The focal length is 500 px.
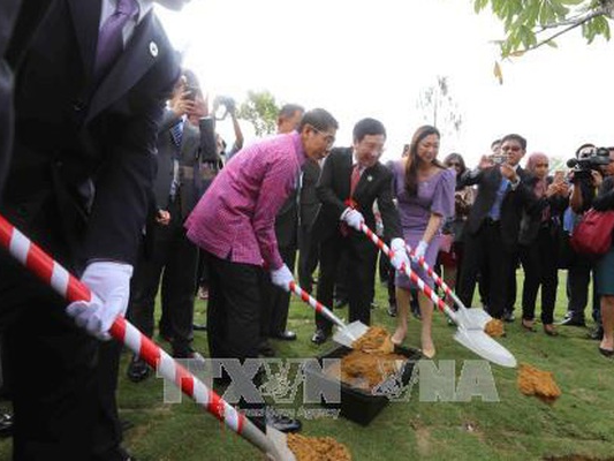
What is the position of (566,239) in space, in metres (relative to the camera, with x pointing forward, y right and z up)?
(5.57, 2.95, -0.10)

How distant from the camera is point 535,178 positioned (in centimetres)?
528

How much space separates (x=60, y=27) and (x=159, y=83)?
1.11 feet

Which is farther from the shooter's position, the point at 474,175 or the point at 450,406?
the point at 474,175

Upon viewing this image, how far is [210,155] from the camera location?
13.9 feet

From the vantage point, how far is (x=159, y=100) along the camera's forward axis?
1765 mm

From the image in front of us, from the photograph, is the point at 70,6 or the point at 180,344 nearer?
the point at 70,6

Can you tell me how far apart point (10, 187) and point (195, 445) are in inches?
64.7

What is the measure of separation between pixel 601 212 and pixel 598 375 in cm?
159

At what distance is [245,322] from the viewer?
9.29ft

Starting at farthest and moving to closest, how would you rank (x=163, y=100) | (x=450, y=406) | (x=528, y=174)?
1. (x=528, y=174)
2. (x=450, y=406)
3. (x=163, y=100)

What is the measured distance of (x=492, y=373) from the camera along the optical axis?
378 cm

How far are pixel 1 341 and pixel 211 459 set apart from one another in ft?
3.97

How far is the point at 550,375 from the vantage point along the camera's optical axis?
3.71 metres

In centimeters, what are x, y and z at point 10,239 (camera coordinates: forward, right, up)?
(137, -79, -2)

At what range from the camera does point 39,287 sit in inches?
61.9

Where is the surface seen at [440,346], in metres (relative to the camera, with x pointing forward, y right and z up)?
(4.50, 1.22, -1.06)

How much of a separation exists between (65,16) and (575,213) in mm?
5479

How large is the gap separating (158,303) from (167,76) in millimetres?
4111

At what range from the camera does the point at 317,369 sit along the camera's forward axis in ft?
10.0

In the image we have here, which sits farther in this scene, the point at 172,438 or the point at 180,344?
the point at 180,344

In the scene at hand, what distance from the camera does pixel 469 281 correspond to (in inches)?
210

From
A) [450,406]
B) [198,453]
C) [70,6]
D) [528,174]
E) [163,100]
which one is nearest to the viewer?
[70,6]
